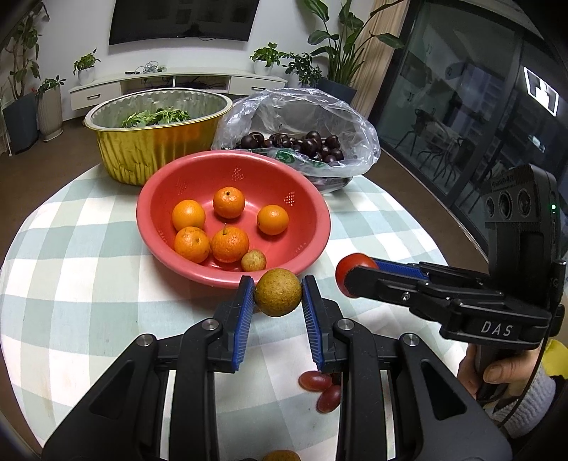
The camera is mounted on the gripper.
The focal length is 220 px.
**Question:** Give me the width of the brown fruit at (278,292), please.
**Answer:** 1.0 inches

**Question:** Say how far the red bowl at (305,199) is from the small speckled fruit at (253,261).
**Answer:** 3.9 inches

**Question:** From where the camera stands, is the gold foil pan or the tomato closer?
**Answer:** The tomato

